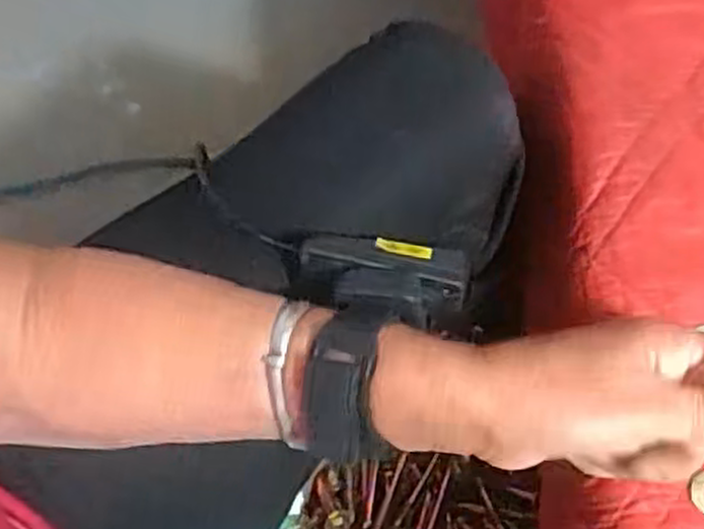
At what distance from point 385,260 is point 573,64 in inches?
6.65

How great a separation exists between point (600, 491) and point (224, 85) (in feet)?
2.512

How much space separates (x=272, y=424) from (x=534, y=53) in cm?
25.1

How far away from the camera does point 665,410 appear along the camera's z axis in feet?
0.877

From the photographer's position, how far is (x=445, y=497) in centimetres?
62.0

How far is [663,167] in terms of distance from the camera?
1.268ft

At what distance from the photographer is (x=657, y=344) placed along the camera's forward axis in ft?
0.932

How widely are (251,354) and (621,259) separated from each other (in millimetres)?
188

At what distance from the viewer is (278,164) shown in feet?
1.255

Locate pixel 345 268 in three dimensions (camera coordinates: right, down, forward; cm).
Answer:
(-0.1, 0.2, 33.4)

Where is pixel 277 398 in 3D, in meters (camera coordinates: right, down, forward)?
(-0.028, 0.054, 0.320)

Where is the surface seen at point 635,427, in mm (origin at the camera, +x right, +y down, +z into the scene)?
(104, 60, 270)

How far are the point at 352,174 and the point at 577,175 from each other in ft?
0.391

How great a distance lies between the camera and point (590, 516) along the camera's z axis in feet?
1.177

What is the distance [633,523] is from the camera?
341mm

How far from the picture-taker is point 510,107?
37.7 cm

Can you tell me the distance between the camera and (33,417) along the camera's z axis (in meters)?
0.345
